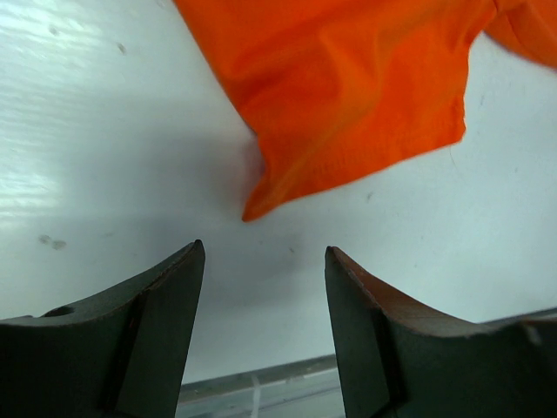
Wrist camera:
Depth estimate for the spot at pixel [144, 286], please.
9 cm

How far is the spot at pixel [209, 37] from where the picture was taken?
14 cm

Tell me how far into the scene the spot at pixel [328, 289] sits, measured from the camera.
15 cm

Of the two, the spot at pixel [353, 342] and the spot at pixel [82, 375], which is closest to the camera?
the spot at pixel [82, 375]

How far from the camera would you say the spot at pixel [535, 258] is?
32 cm

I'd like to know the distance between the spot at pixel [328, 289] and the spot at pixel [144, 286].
8 cm

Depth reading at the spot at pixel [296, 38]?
14 cm

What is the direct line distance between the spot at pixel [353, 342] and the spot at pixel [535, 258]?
31 cm

